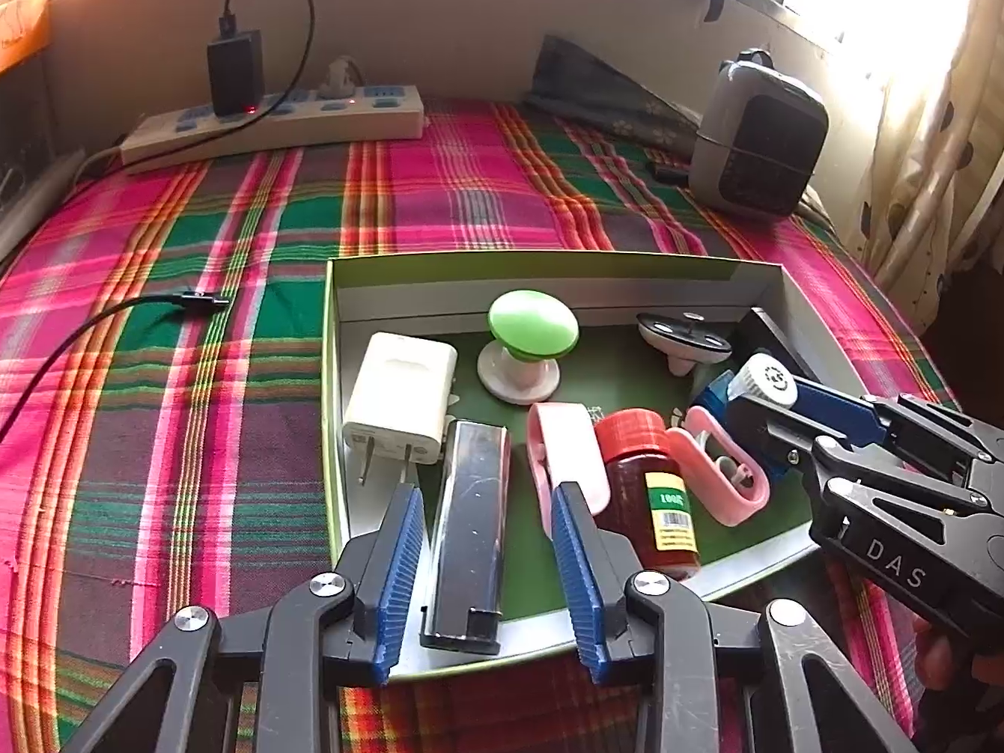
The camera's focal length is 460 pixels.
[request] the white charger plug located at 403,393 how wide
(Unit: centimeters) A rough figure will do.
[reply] approx. 3 centimeters
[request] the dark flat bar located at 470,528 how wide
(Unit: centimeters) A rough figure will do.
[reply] approx. 2 centimeters
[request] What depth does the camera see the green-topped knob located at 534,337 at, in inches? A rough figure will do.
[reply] approx. 6 inches
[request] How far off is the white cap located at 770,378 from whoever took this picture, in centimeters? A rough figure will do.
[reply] approx. 16 centimeters
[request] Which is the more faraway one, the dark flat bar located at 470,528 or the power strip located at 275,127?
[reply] the power strip
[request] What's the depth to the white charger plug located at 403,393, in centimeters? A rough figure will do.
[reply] approx. 15 centimeters
